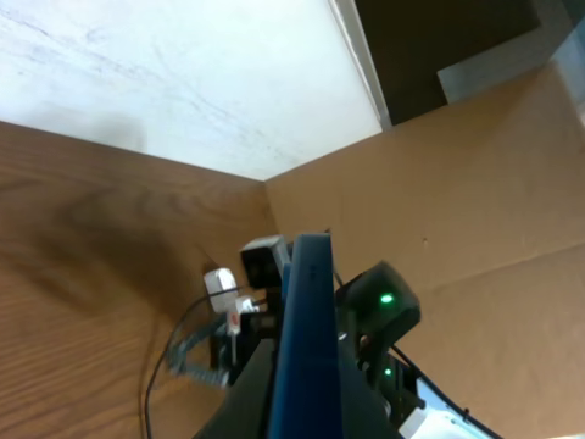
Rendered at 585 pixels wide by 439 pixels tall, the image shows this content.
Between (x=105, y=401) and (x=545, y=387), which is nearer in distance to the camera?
(x=105, y=401)

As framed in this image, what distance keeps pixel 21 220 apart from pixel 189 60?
238 mm

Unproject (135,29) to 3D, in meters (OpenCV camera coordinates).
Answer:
(-0.139, -0.169, 0.356)

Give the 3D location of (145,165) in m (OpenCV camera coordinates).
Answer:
(-0.232, -0.086, 0.636)

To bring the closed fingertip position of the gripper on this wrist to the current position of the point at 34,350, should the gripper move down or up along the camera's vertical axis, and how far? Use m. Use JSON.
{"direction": "down", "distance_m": 0.088}

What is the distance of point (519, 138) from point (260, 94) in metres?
0.653

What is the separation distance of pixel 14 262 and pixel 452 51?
96.2 centimetres

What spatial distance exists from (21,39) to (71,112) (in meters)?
0.137

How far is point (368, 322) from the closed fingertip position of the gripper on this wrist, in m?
0.295

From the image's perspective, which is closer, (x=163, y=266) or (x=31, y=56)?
(x=31, y=56)

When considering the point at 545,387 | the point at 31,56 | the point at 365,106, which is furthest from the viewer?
the point at 545,387

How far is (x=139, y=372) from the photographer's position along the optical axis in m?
0.482

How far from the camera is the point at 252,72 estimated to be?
499mm

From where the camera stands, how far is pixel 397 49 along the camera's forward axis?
2.937 ft

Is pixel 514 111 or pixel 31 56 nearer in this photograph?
pixel 31 56

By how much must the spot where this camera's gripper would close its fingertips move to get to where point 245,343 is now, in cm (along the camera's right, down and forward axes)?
(-4.7, 8.3, 28.1)

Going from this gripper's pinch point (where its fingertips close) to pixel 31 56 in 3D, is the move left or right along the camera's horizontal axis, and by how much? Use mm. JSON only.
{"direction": "left", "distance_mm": 227}

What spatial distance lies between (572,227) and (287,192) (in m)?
0.690

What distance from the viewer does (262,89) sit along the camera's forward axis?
0.555 meters

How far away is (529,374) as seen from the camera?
0.882 metres

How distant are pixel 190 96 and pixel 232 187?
1.394ft

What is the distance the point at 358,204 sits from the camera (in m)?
1.030

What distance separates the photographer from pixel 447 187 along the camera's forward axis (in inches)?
37.39

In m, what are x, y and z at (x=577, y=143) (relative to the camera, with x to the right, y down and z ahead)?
(0.630, -0.169, 0.846)

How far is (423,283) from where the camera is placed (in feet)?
3.189

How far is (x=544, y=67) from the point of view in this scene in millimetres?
875

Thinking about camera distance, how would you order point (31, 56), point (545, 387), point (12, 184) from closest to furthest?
1. point (31, 56)
2. point (12, 184)
3. point (545, 387)
